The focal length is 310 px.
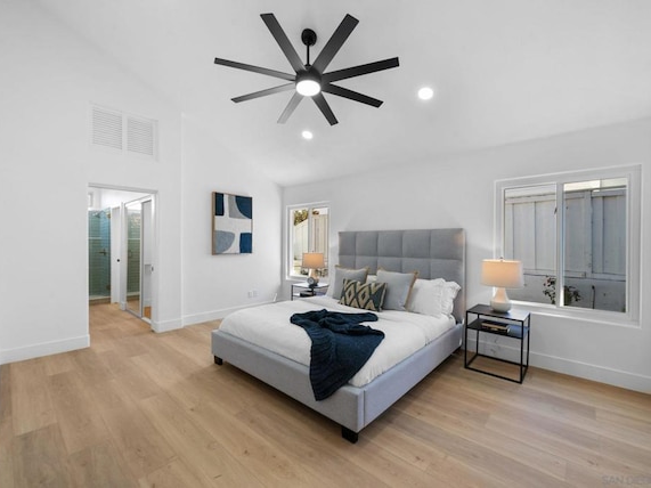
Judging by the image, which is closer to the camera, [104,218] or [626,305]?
[626,305]

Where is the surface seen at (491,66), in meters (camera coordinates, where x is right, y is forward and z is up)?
(1.43, 2.67, 1.53)

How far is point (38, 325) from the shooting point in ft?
11.3

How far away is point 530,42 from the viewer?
238cm

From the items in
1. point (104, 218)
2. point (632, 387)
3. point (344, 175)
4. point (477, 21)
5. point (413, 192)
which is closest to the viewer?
point (477, 21)

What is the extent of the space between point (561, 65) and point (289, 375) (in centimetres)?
333

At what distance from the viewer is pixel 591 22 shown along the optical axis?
7.11 feet

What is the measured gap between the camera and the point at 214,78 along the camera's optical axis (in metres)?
3.74

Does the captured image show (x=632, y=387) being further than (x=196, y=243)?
No

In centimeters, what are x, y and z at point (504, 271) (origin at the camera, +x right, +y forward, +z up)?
(180, 311, -28)

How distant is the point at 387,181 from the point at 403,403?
3007 millimetres

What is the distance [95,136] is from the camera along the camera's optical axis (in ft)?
12.4

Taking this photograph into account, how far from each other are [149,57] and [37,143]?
5.28 ft

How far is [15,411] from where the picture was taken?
2.37 metres

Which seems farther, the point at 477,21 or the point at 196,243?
the point at 196,243

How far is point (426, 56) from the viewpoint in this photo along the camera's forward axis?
8.96 feet

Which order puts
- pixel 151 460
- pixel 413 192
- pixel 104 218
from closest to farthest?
pixel 151 460 < pixel 413 192 < pixel 104 218

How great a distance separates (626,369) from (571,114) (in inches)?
95.5

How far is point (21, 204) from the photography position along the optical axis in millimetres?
3319

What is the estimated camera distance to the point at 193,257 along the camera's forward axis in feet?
15.7

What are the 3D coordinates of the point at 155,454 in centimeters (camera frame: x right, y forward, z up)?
(-108, 194, -134)

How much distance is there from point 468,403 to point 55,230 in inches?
184

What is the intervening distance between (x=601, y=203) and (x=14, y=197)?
6430mm
